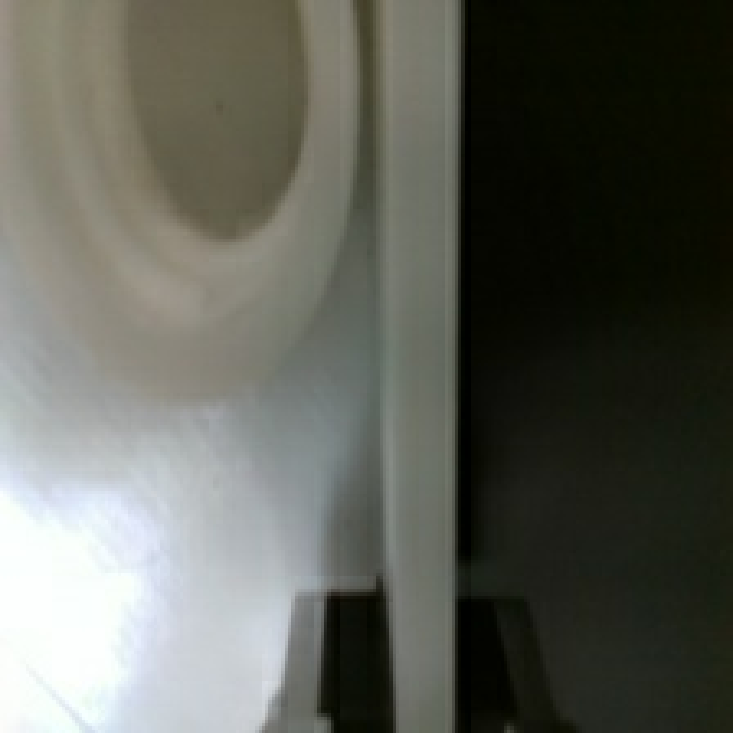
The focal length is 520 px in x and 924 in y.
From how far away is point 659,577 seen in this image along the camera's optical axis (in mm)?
108

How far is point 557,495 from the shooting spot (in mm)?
104

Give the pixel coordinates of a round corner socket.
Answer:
(214, 132)

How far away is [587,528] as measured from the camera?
105 mm

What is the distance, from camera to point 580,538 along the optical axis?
10.6 centimetres

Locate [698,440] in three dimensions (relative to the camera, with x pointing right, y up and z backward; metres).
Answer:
(0.064, -0.009, -0.102)

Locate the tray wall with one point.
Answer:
(417, 328)

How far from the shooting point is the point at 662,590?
4.28 inches

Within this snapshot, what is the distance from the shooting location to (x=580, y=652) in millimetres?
111

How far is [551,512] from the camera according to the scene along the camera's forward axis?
104 millimetres

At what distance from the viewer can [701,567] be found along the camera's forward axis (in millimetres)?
108
